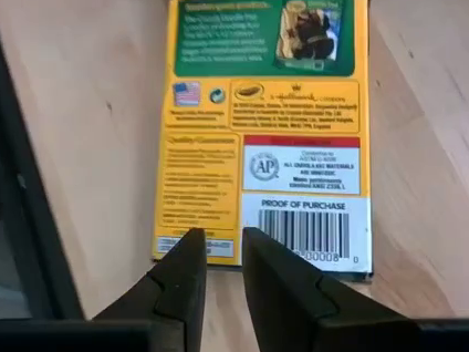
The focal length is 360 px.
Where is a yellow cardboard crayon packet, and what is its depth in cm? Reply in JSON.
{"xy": [266, 154], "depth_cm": 12.7}
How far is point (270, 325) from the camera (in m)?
0.082
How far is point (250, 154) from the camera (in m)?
0.127
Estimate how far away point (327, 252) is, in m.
0.120
